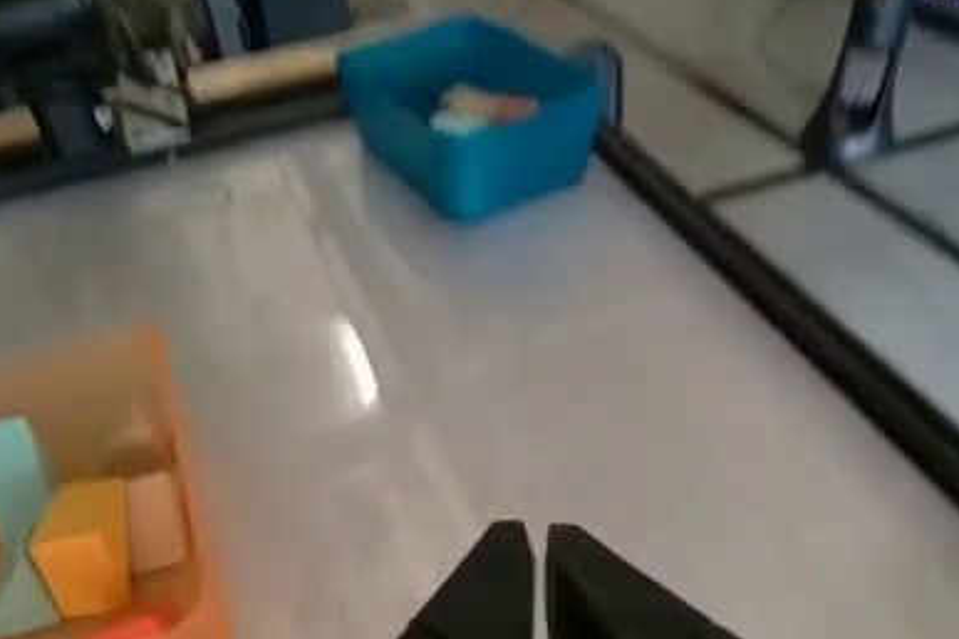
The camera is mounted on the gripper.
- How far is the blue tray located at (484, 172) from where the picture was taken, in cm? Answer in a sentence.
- The blue tray located at (484, 172) has a depth from the camera of 51.2 centimeters.
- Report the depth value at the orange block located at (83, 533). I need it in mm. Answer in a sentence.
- The orange block located at (83, 533) is at a depth of 327 millimeters.
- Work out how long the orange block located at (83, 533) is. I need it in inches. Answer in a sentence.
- Physically, the orange block located at (83, 533) is about 2.3 inches in length.
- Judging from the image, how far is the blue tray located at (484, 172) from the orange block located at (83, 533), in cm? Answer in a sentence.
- The straight-line distance between the blue tray located at (484, 172) and the orange block located at (83, 533) is 32.6 centimeters.
